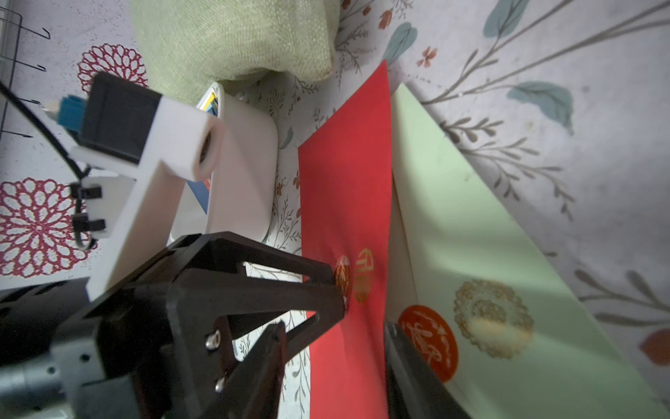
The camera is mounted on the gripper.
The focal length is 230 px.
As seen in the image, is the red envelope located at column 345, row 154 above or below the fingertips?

The red envelope located at column 345, row 154 appears above the fingertips in the image.

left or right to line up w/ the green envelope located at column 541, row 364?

For the green envelope located at column 541, row 364, it's right.

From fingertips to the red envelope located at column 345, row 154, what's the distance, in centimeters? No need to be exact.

The red envelope located at column 345, row 154 is 11cm away.

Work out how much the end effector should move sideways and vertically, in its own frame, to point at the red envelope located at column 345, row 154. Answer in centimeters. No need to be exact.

It's 1cm to the right and 4cm up.

